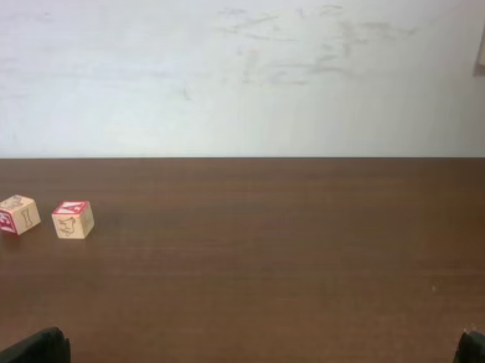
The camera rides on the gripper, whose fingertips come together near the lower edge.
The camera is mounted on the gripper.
Give the along-axis distance from the fingertip plane to the cube seen at 16,214. Answer: about 31.1 cm
The gripper must shift which way to line up with the cube seen at 16,214, left or right? Answer: left
